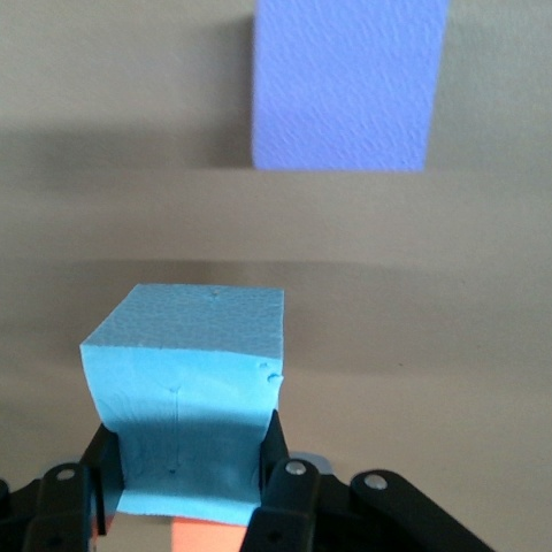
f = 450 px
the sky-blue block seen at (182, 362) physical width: 5.5 centimetres
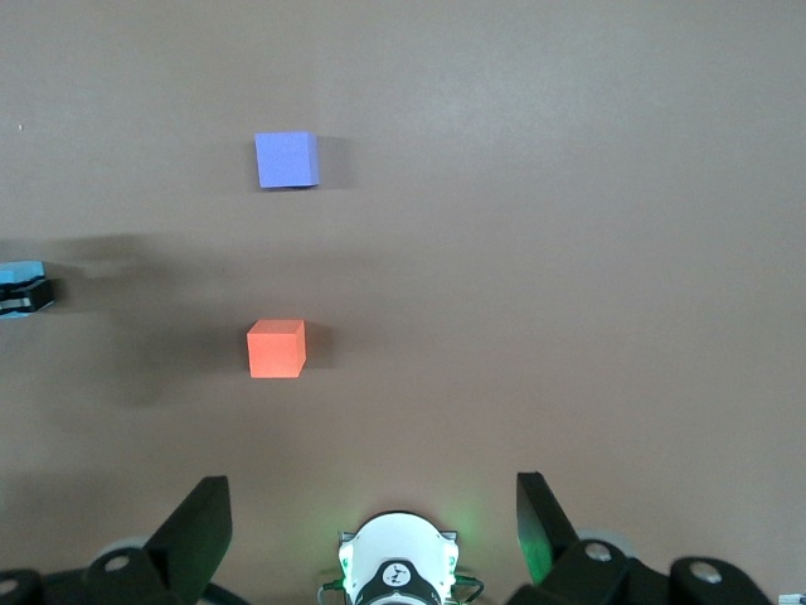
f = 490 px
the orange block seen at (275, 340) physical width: 7.2 centimetres
